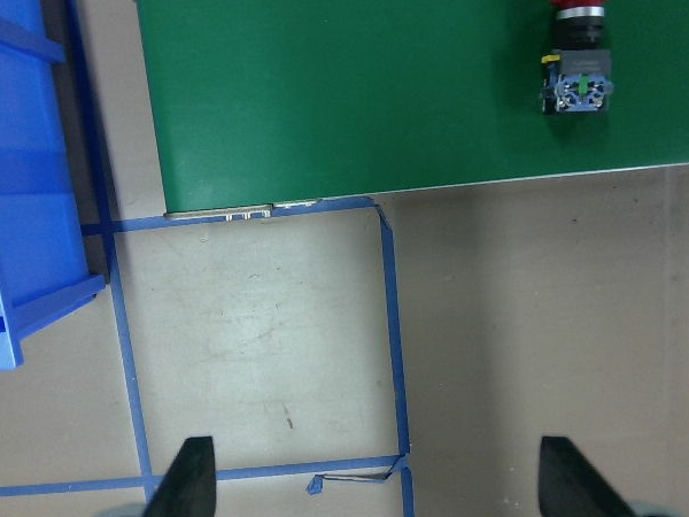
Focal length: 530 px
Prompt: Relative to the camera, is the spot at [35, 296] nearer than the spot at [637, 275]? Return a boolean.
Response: true

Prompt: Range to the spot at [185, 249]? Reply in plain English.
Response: About 45.6 cm.

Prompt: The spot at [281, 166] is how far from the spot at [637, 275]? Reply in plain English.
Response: Just about 31.8 cm.

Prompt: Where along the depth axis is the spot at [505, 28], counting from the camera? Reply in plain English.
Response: Depth: 36.2 cm.

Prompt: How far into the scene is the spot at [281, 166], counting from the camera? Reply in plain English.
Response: It's 37.6 cm away.

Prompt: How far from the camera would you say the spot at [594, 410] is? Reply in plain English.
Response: It's 47.9 cm away.

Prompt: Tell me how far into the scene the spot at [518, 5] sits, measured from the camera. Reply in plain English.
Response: Approximately 36.0 cm.

